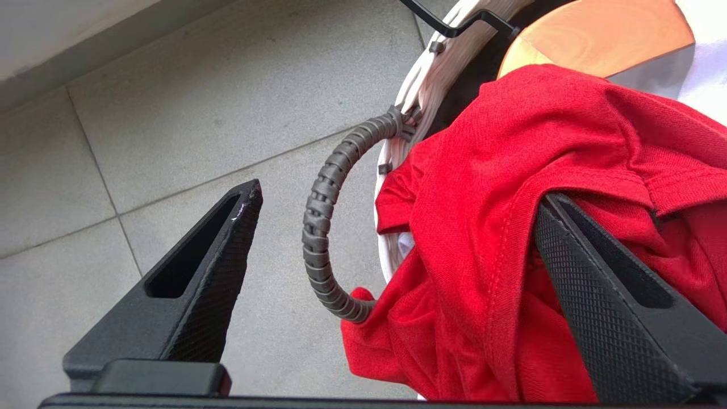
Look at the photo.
How far apart are the spot at pixel (352, 269) and the spot at pixel (51, 83) in real space, point to point? Tell me briefly.
542 mm
Depth to the spot at pixel (546, 40), please. Answer in a sentence.
It's about 194 mm away.
Depth of the spot at pixel (254, 165) minus depth of the spot at pixel (576, 251)? Answer in a sentence.
Depth difference is 488 mm.
How much further from the camera does the spot at pixel (51, 83) appear to be than the spot at pixel (405, 158)? Tell me briefly.
351 mm farther.
